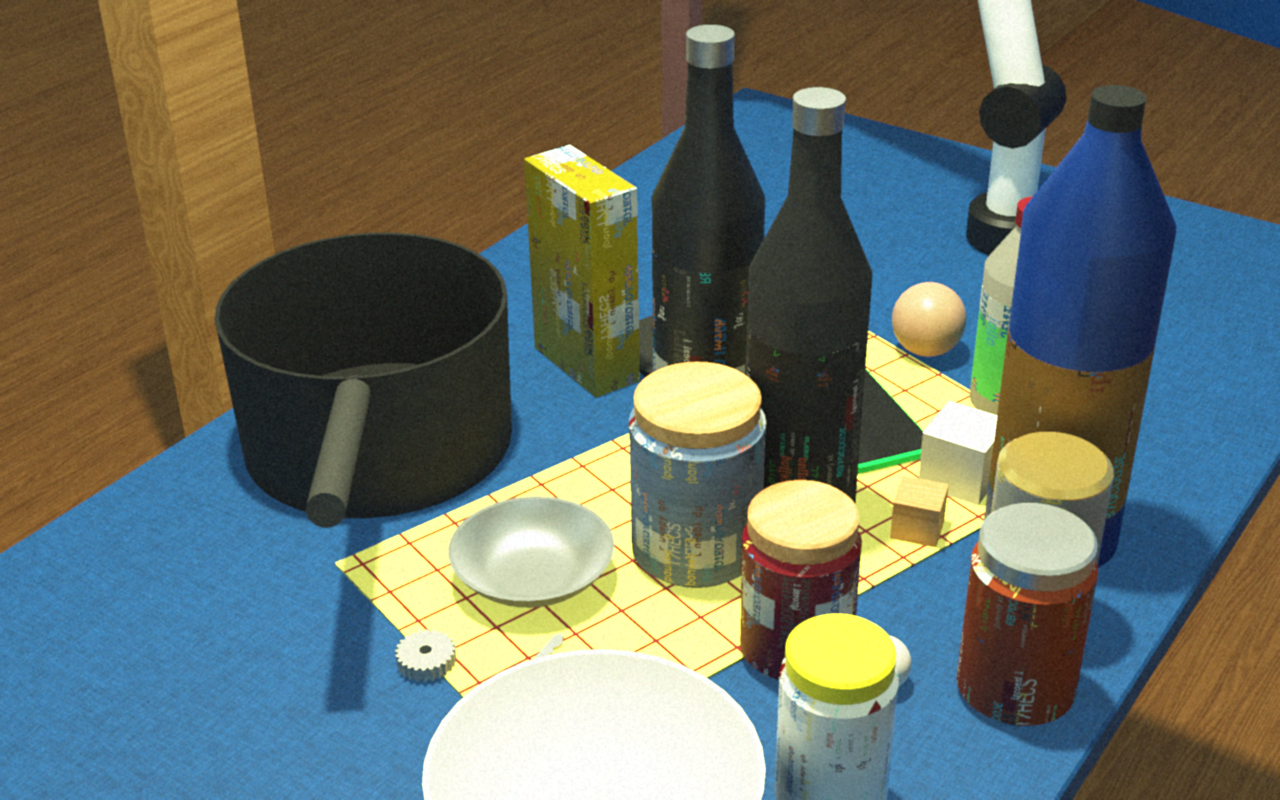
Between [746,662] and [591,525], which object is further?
[591,525]

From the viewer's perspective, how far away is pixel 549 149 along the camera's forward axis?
3.75 metres

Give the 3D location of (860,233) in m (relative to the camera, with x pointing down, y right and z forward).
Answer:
(-0.147, 0.194, 1.465)

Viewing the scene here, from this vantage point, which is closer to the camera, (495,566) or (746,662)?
(746,662)

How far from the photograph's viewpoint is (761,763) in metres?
0.87

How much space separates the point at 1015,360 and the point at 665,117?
219.8 cm

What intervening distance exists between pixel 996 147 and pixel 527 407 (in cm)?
46.5

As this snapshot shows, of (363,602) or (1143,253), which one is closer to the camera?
(1143,253)

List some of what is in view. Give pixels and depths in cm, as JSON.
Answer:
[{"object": "jar", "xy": [694, 471], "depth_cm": 100.5}, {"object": "bottle", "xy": [811, 312], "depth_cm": 99.7}]

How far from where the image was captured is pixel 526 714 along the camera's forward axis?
935mm

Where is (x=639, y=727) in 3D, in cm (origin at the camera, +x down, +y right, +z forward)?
(18.5, 0.0, 93.9)

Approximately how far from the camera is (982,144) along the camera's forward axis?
12.286 feet

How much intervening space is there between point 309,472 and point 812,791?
42.5 centimetres

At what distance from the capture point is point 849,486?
108.7 centimetres

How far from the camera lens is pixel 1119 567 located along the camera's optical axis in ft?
3.54

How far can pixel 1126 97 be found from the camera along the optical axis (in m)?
0.93

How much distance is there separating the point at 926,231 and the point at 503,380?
48.2 centimetres

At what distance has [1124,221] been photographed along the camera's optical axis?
939mm
